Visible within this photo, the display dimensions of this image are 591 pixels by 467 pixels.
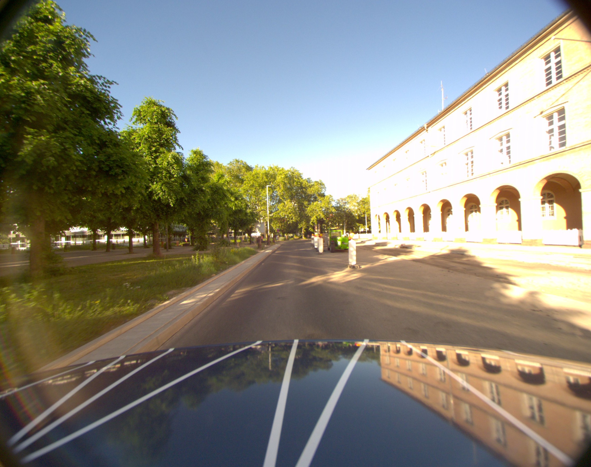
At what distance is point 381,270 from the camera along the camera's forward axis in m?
8.79

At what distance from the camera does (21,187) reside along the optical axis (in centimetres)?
714

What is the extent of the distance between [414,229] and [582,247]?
2112cm

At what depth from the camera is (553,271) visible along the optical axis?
27.8 ft

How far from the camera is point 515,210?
1815 cm

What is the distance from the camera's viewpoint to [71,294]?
5851 millimetres

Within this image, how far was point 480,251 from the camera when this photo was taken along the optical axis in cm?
1457

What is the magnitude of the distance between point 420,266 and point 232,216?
24.2m

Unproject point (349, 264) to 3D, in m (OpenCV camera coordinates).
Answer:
(2.76, 1.48, 10.88)

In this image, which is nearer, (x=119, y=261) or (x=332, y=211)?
(x=119, y=261)

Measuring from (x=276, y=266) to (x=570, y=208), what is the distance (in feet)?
68.7

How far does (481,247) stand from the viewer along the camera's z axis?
16.0m

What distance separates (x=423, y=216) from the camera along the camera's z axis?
98.8 feet

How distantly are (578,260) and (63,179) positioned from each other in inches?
816

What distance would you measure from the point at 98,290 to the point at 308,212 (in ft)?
174

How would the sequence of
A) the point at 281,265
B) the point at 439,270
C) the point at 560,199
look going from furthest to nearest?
the point at 560,199, the point at 281,265, the point at 439,270

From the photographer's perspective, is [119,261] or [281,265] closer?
[281,265]

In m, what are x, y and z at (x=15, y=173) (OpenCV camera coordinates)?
(-9.26, -2.04, 6.84)

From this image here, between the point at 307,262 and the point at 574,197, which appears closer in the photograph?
the point at 307,262

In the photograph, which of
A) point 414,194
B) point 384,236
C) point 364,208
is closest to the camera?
point 414,194

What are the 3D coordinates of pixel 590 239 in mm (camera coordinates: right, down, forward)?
(16312, 229, 11517)

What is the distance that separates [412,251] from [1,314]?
21.1 meters

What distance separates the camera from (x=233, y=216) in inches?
1135
